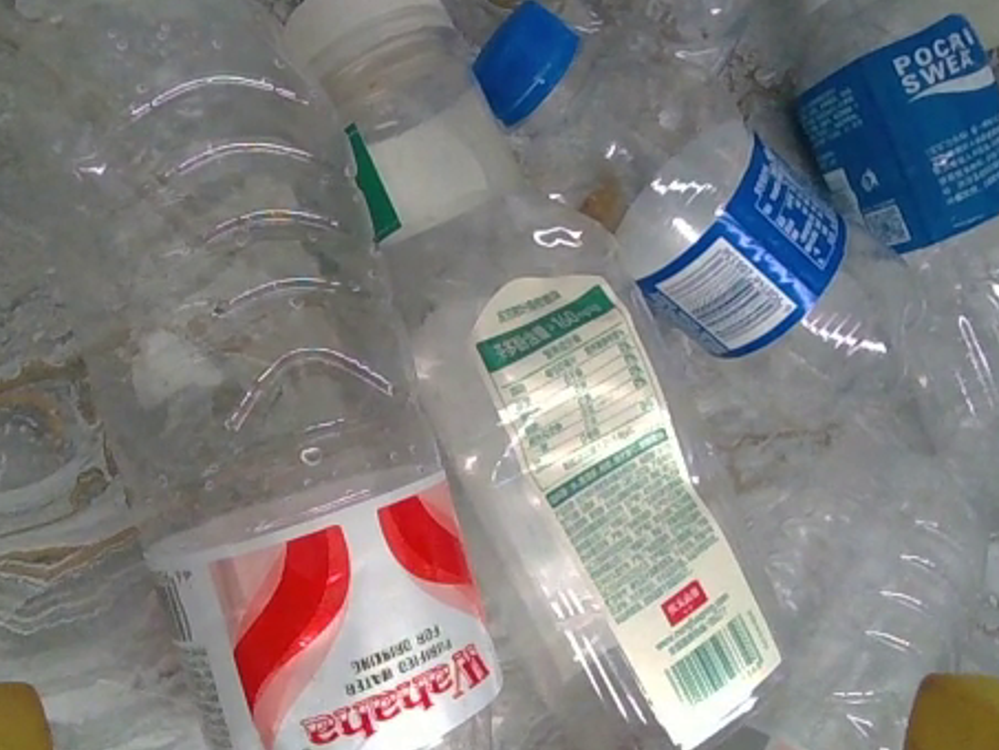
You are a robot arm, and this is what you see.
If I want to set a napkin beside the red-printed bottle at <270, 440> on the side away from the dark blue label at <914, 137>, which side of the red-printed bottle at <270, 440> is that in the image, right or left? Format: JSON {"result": "left"}
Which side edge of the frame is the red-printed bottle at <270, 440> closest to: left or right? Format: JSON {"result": "left"}
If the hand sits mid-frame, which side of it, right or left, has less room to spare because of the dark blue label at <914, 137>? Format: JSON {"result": "right"}
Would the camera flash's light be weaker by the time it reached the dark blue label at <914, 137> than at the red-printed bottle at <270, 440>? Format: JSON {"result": "yes"}
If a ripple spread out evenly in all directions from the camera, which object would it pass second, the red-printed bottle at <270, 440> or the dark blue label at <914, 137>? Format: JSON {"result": "the dark blue label"}
